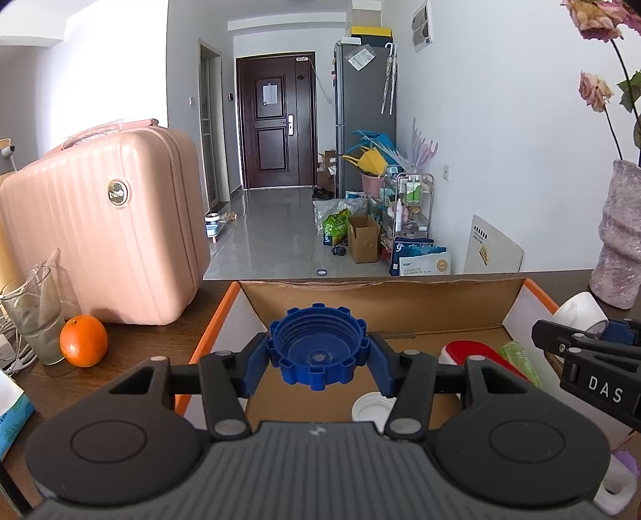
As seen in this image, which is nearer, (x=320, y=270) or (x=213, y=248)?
(x=320, y=270)

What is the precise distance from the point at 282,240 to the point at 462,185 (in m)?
1.702

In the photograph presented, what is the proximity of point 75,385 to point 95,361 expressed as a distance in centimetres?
4.1

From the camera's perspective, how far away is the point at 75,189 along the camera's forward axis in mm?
233

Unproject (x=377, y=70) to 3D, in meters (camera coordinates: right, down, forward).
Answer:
(0.538, -1.809, 2.295)

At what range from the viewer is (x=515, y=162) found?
3.010 ft

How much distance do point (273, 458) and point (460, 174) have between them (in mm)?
1643

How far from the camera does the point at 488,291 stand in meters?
0.296

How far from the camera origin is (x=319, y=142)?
4.221 meters

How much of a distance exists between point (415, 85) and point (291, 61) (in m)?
2.655

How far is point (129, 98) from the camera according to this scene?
1.908 meters

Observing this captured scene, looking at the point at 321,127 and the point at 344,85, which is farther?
the point at 321,127

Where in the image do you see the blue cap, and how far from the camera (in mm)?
(319, 347), 150 mm

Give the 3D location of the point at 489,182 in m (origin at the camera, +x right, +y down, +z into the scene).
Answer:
(0.749, -0.373, 1.127)

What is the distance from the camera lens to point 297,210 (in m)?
3.451

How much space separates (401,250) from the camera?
176.6 cm

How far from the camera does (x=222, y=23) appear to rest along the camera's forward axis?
2.910m

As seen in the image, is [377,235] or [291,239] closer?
[377,235]
